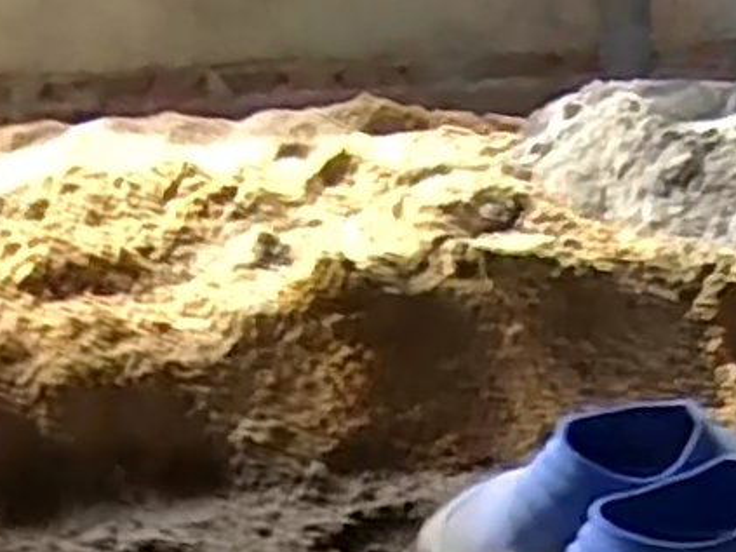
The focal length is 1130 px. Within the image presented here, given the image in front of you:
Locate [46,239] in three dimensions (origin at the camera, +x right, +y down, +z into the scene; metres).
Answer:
(-0.413, -0.046, 1.452)

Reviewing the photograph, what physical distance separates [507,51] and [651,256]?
130.2cm

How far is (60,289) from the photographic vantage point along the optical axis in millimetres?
1397

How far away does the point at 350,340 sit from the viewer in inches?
50.00

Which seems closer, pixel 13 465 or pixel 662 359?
pixel 13 465

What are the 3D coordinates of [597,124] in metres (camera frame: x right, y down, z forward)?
(0.347, -0.228, 1.715)

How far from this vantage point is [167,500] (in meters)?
1.198

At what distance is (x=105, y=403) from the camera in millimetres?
1212

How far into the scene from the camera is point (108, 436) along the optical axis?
1201 millimetres

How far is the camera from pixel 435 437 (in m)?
1.244

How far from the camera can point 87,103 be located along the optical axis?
7.903 ft

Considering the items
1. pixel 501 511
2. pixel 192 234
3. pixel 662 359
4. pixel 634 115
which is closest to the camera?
pixel 501 511

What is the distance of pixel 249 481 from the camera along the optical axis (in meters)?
1.196

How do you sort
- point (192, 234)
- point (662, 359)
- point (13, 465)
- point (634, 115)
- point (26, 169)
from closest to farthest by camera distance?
point (13, 465) < point (662, 359) < point (192, 234) < point (634, 115) < point (26, 169)

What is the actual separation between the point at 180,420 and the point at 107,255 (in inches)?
12.00

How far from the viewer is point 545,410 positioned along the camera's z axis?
1261mm

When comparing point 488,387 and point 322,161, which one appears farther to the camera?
point 322,161

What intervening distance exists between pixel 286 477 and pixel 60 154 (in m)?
1.076

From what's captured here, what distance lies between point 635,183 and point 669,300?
0.233 metres

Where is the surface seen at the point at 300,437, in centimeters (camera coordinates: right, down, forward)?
(-7.4, 17.8, 123.0)

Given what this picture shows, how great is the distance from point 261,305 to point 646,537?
0.650 metres

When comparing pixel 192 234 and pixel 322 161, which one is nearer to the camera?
pixel 192 234

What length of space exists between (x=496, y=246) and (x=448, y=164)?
481 millimetres
